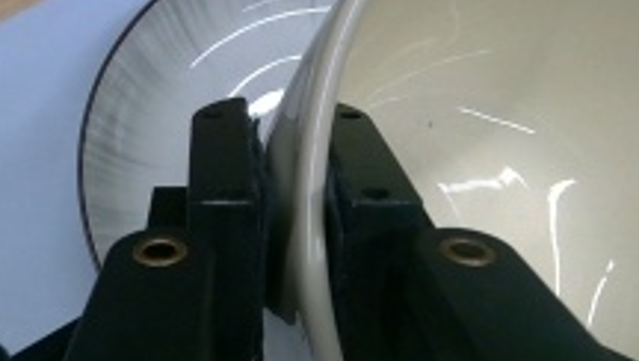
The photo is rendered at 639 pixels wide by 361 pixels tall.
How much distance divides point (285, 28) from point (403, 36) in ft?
0.416

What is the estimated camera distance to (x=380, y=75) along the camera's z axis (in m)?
0.134

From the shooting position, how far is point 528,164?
14.3 cm

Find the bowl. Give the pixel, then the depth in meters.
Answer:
(613, 158), 0.136 meters

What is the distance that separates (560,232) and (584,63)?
0.114 feet

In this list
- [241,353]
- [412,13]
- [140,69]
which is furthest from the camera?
[140,69]

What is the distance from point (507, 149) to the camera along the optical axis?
0.471 feet

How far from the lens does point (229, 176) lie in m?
0.082

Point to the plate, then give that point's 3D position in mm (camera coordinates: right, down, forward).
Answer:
(170,125), at (-54, -20, 227)

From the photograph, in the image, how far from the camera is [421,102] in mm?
139

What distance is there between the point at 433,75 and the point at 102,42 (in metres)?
0.155

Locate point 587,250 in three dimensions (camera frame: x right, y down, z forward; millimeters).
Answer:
(53, 14, 138)

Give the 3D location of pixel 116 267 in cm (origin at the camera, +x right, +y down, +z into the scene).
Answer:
(-2.2, 0.9, 6.7)

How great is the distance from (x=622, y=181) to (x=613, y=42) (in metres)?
0.027

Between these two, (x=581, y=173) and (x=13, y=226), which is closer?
(x=581, y=173)

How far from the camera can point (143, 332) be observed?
0.059 m

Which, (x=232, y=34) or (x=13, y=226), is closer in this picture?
(x=13, y=226)

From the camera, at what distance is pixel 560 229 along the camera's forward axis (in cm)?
14.2

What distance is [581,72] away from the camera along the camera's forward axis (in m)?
0.133
